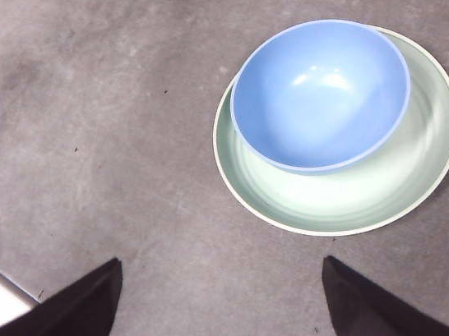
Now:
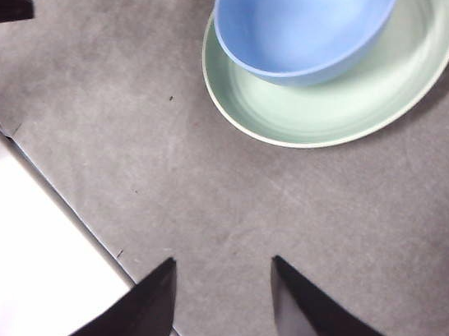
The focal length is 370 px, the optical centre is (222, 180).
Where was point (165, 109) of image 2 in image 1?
[71, 159]
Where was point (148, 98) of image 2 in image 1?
[56, 153]
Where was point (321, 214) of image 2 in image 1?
[208, 216]
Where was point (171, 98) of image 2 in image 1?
[76, 149]
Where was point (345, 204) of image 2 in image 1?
[225, 205]
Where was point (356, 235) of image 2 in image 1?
[236, 227]
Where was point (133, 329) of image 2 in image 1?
on the gripper
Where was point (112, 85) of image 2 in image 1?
[22, 148]
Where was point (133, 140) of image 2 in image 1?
[45, 190]
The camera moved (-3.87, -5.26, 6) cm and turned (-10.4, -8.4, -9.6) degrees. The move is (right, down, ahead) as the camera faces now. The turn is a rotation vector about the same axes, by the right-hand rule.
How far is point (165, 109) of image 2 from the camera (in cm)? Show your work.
Match in image 1: (71, 159)
Lens distortion: small
Without the rotation = (71, 159) rotated by (10.4, 8.4, 9.6) degrees = (138, 73)
Disparity in y = 73 − 109 = -36 px
Pixels from centre = 73 − 180 = -107 px
Depth = (focal length × move down − pixels from centre × move ahead) ÷ disparity = (370 × (-5.26) − (-107) × 6) ÷ (-36) = (-1946.2 − (-642)) ÷ (-36) = -1304.2 ÷ (-36) = 36.2 cm
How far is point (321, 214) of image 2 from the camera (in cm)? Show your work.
Match in image 1: (208, 216)
Lens distortion: small
Without the rotation = (208, 216) rotated by (10.4, 8.4, 9.6) degrees = (262, 151)
Disparity in y = 151 − 214 = -63 px
Pixels from centre = 151 − 180 = -29 px
Depth = (focal length × move down − pixels from centre × move ahead) ÷ disparity = (370 × (-5.26) − (-29) × 6) ÷ (-63) = (-1946.2 − (-174)) ÷ (-63) = -1772.2 ÷ (-63) = 28.1 cm
